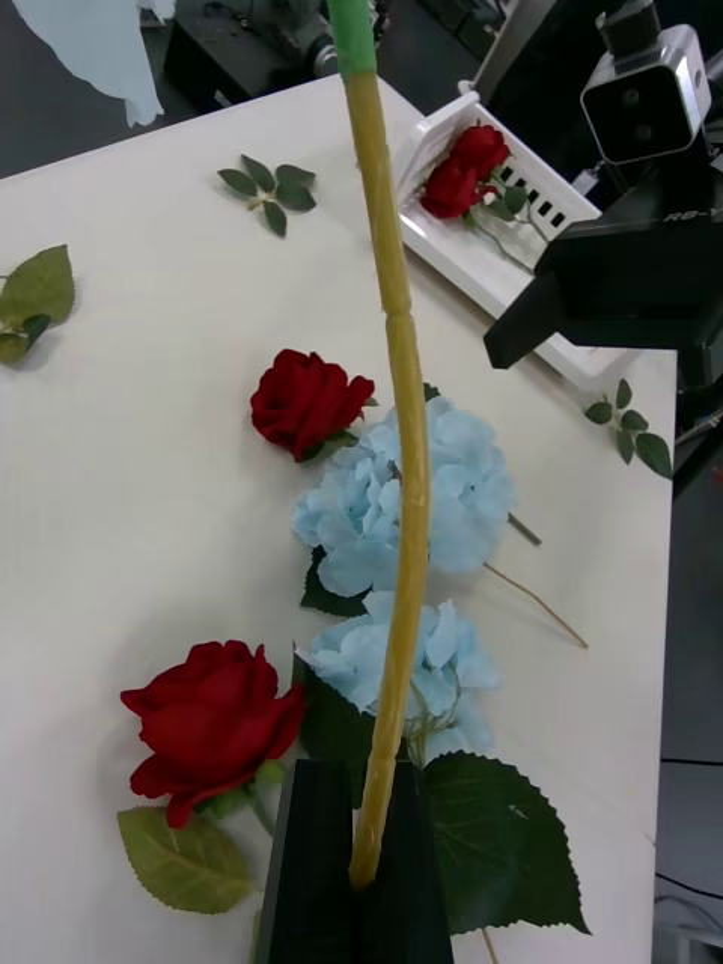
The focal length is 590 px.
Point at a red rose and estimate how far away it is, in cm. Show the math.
Pixel: (211, 720)
Opposite edges: (135, 771), (276, 675)
Apparent span = √((276 - 135)² + (771 - 675)²) = 171 px
True span ≈ 8.2 cm
Distance = focal length × true span / apparent span = 590 × 8.2 / 171 = 28.3 cm
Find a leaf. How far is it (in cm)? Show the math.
Pixel: (202, 868)
Opposite edges: (160, 807), (213, 913)
Apparent span = √((213 - 160)² + (913 - 807)²) = 119 px
True span ≈ 5.4 cm
Distance = focal length × true span / apparent span = 590 × 5.4 / 119 = 26.8 cm
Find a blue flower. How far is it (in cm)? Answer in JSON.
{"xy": [440, 708], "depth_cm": 31.3}
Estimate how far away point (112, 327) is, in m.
0.44
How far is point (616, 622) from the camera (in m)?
0.56
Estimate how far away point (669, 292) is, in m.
0.27
